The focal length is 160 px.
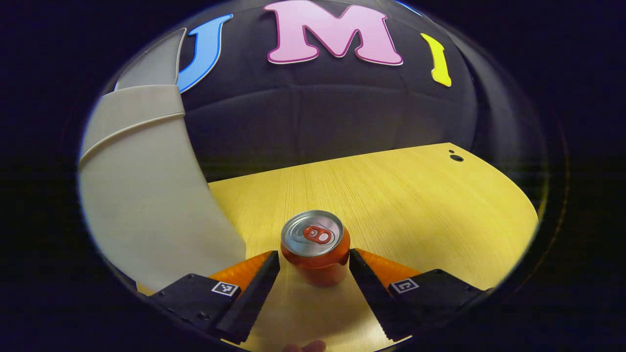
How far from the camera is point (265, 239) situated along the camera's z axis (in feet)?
0.84

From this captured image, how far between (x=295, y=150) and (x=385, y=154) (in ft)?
0.95

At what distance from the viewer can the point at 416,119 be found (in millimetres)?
403

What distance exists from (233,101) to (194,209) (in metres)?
0.30

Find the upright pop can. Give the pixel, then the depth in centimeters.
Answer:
[315, 247], 10.7 centimeters

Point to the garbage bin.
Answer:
[142, 195]

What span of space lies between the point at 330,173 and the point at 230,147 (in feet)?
0.94

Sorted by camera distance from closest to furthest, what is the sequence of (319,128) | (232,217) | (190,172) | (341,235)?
(341,235), (190,172), (232,217), (319,128)

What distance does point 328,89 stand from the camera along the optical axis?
0.32m

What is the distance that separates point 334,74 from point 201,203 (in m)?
0.39

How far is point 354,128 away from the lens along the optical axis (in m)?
0.41

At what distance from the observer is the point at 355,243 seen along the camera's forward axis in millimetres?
228

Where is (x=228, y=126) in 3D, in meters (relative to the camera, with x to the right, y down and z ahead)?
(-0.214, -0.154, 0.333)

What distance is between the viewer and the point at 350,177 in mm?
391

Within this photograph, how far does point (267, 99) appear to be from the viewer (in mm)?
310

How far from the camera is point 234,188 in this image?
410 mm

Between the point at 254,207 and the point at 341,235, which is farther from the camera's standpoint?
the point at 254,207

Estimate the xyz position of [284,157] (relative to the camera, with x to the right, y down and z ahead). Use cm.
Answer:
(-8.4, -7.4, 44.3)

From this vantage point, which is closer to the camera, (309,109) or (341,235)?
(341,235)
